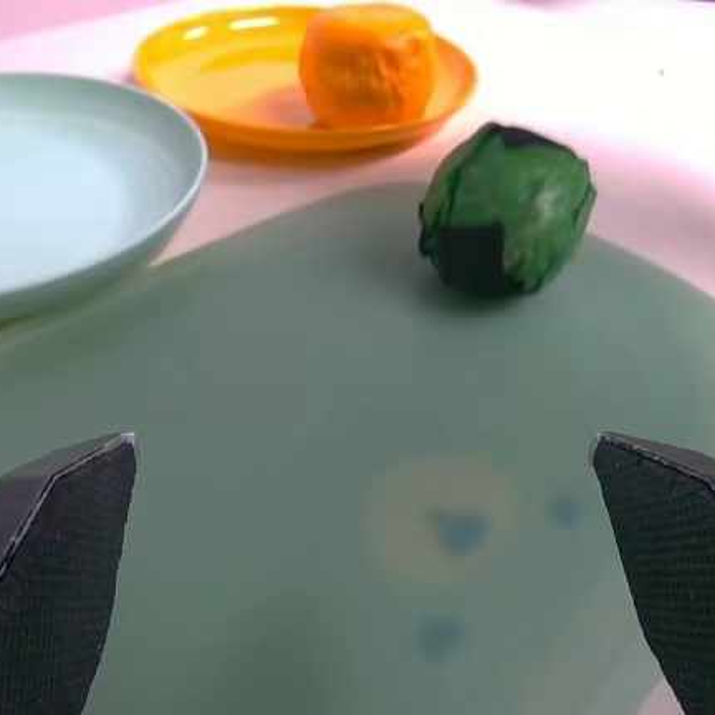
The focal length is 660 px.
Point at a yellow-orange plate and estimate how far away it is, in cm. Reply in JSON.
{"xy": [242, 68], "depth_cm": 40.2}
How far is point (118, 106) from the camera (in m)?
0.328
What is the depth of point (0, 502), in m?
0.072
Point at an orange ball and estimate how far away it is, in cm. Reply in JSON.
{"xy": [371, 63], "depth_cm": 31.2}
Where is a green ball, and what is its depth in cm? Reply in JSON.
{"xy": [505, 206], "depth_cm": 21.5}
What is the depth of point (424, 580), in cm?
16.5
